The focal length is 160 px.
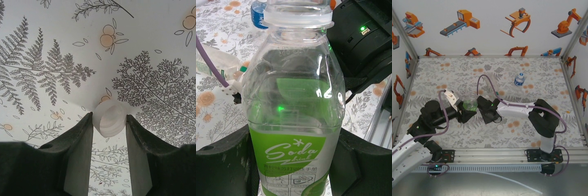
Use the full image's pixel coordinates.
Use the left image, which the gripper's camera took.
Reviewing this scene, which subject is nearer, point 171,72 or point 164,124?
point 171,72

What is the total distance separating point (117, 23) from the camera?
116mm

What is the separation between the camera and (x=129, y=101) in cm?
14.8

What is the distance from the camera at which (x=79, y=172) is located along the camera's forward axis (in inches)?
3.35

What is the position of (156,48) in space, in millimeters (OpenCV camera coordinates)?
(45, -39, 121)

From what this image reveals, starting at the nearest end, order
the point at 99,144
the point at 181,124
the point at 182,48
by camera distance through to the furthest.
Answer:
the point at 182,48 < the point at 181,124 < the point at 99,144

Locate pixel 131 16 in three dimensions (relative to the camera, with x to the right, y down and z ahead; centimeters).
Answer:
(2.4, -5.9, 11.2)

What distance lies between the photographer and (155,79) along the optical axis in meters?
0.134

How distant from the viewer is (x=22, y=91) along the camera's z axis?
15.6 cm

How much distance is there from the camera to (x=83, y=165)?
0.097m

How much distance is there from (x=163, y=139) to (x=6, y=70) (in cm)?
16.6

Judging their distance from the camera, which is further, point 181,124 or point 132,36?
point 181,124

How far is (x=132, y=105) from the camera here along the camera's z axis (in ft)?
0.490

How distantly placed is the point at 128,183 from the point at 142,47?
0.177 metres

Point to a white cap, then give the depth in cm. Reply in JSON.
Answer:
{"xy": [109, 118], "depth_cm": 14.9}

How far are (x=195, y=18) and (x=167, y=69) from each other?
0.040 m

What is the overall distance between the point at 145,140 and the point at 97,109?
7.3cm

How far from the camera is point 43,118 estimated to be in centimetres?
17.0
